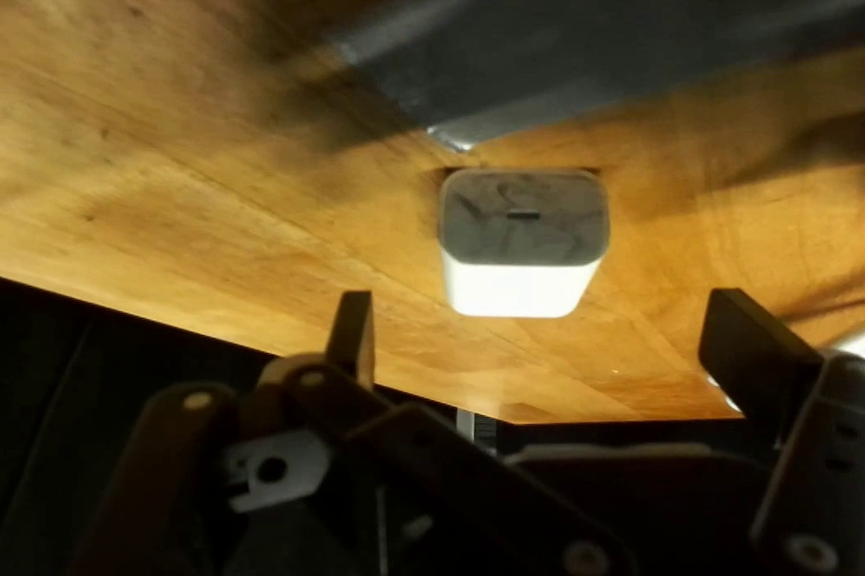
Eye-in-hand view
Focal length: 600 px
[request] How wide is the charging block from the gripper's point of view (centimeters)?
[reply] Approx. 4.1 centimeters.
